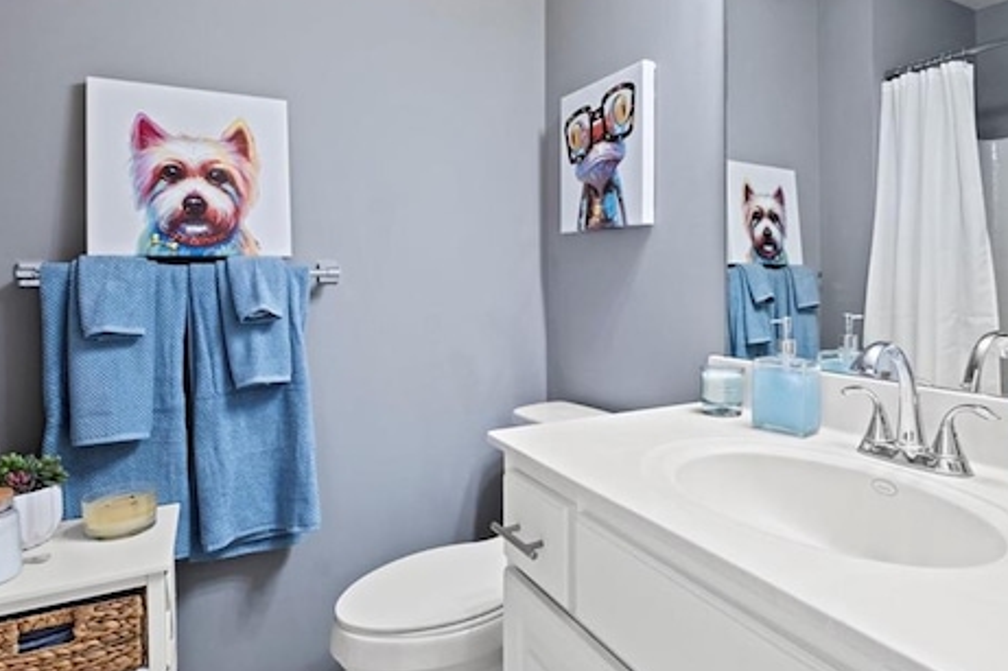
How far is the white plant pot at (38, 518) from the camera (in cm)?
121.4
